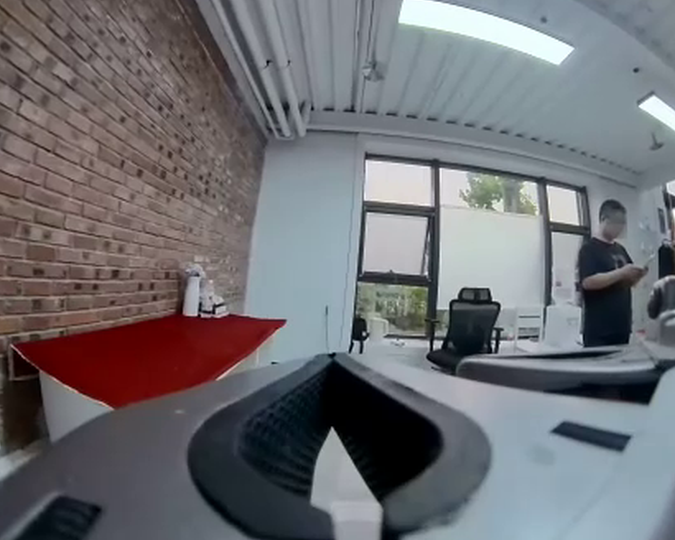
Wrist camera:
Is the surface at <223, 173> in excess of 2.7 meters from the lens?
No
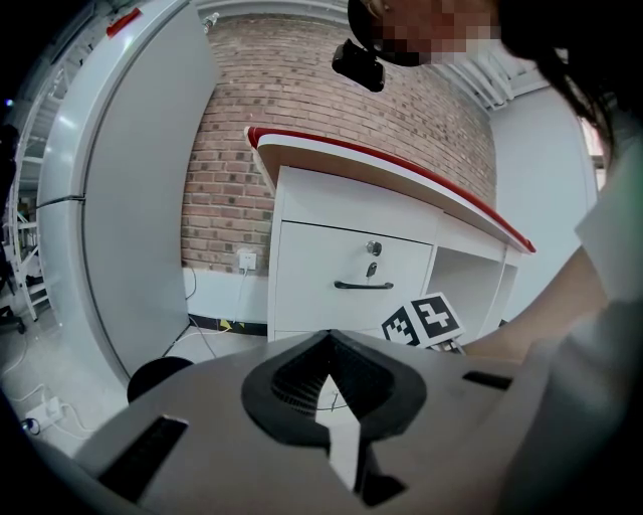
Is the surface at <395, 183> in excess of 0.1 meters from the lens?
Yes
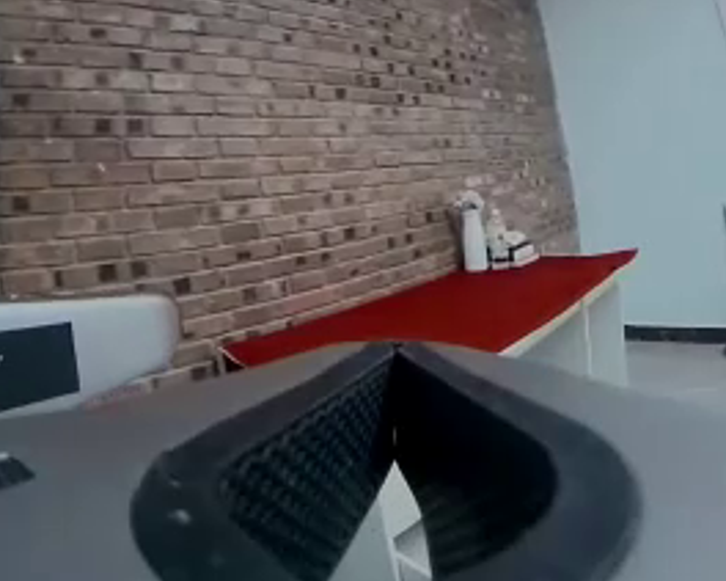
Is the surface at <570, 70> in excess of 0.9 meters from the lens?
Yes
